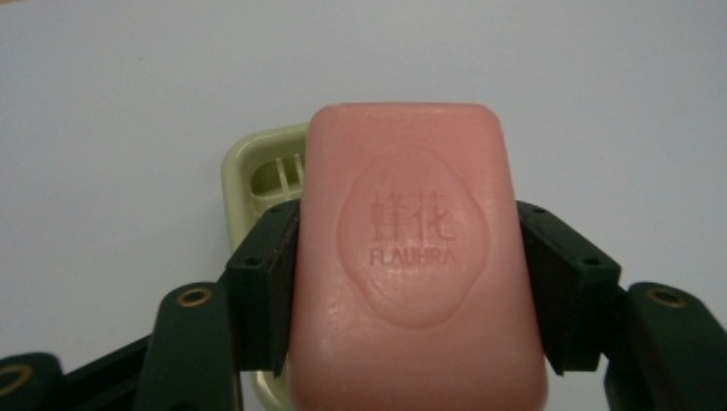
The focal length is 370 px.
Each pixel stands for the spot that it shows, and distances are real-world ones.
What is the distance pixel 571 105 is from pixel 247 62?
20.7 centimetres

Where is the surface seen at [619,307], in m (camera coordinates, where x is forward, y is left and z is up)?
(0.065, -0.045, -0.018)

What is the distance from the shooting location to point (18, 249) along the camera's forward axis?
17.1 cm

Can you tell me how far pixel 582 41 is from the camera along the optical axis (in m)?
0.262

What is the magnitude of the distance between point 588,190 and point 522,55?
0.109 meters

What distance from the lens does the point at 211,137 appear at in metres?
0.207

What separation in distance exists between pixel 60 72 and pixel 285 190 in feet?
0.584

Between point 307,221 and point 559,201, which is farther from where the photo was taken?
point 559,201

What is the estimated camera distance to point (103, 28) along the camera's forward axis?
252 mm

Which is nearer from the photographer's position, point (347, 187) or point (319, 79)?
point (347, 187)

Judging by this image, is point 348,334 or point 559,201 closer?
point 348,334

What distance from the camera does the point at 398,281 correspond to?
0.071 metres

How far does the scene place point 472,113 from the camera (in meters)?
0.087

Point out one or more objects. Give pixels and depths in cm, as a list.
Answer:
- pale green soap dish (261, 172): 17.4 cm

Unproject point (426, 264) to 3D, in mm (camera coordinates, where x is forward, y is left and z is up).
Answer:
(72, -12, -11)

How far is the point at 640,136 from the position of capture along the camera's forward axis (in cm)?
22.0

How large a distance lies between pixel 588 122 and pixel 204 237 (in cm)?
22.7

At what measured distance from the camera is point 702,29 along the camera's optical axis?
274 mm
